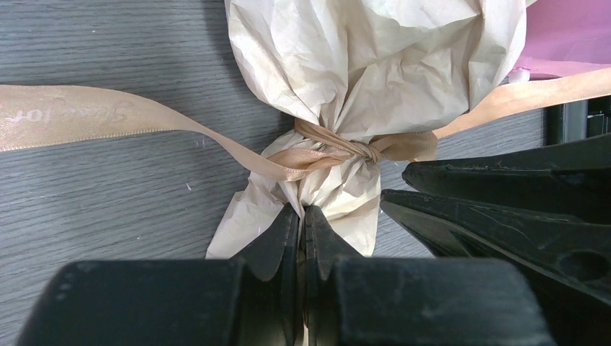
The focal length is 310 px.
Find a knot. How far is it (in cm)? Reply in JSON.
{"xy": [313, 131], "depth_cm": 14.2}
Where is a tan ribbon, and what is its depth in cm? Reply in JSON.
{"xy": [52, 115], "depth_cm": 12.4}
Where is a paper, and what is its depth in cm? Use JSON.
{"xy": [374, 68], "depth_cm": 13.3}
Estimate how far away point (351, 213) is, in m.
0.158
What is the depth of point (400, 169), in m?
0.215
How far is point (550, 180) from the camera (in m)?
0.101
